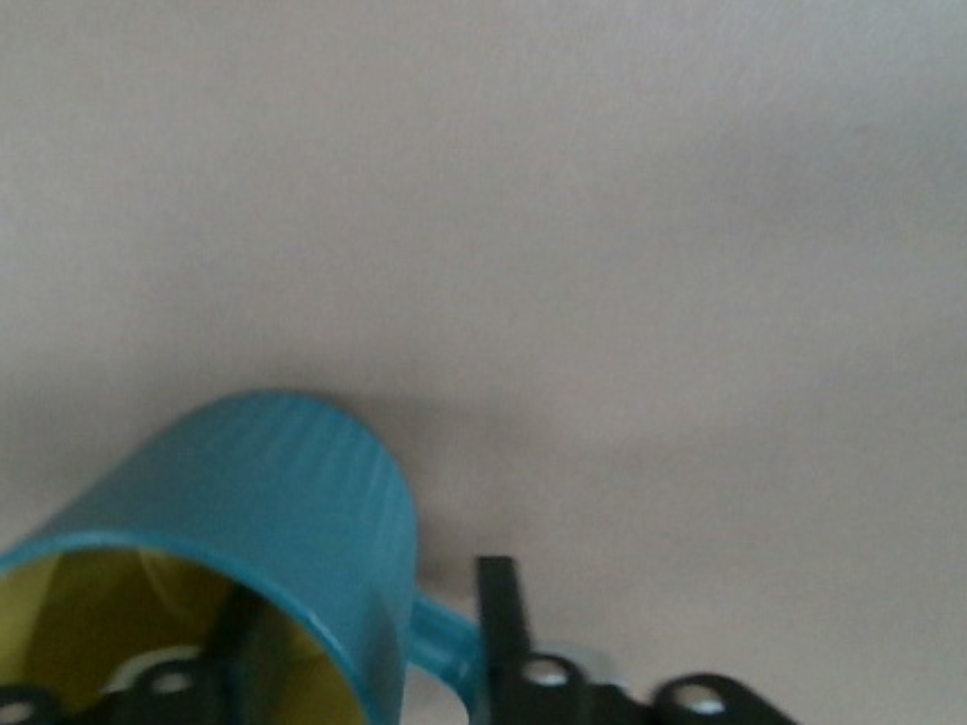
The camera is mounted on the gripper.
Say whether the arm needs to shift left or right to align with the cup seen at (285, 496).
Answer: Left
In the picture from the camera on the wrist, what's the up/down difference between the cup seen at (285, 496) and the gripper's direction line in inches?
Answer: Up by 1 inch
